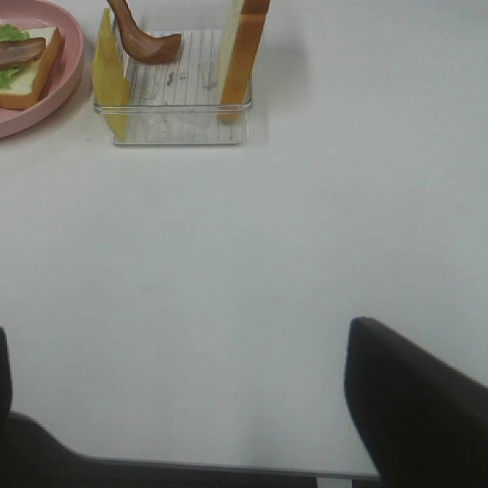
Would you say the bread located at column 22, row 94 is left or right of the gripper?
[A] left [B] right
[A] left
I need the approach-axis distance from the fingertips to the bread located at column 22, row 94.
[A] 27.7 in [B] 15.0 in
[B] 15.0 in
